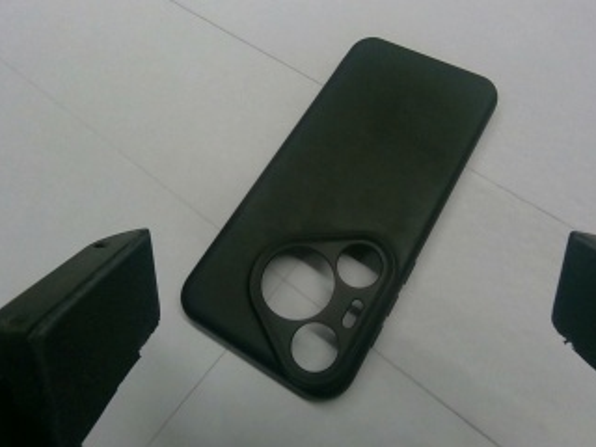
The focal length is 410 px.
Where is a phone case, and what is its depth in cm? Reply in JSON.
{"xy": [347, 196], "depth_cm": 17.7}
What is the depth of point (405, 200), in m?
0.175
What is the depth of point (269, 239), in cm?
17.2
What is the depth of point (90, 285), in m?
0.068
